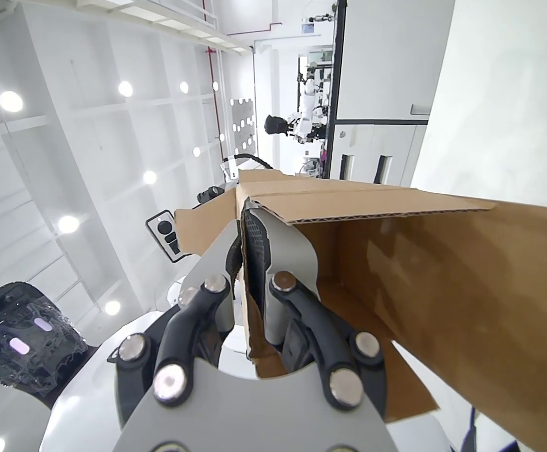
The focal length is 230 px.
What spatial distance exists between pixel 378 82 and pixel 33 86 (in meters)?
5.26

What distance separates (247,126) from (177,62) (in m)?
2.41

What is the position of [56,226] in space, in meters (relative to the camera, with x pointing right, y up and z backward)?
(-3.591, -0.014, -3.605)

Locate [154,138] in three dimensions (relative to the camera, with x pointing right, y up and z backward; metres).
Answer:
(-2.812, 2.037, -5.367)

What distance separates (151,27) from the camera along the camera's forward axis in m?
4.98

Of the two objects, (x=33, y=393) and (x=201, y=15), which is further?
(x=201, y=15)

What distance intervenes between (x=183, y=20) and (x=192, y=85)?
1.52 metres

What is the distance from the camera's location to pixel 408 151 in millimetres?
865

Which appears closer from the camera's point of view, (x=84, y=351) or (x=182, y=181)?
(x=84, y=351)

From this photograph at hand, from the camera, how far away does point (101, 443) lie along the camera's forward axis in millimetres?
269

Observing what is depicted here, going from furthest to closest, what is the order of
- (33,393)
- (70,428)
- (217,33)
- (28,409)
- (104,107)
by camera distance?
(217,33)
(104,107)
(28,409)
(33,393)
(70,428)

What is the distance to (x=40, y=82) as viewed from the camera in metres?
3.33

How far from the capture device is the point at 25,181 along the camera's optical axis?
3308 millimetres

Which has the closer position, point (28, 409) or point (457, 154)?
point (457, 154)

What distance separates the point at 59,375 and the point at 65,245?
461.6cm

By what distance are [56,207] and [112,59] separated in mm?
3142

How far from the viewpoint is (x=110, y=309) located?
4417 millimetres

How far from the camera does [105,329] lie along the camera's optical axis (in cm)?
431.3

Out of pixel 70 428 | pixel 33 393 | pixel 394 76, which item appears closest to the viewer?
pixel 70 428

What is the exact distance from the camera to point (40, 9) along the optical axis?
3190mm

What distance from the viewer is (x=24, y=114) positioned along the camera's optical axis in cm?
338.2

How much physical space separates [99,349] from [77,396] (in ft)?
0.26

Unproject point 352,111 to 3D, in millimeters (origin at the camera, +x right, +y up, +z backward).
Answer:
(277, 404, -828)
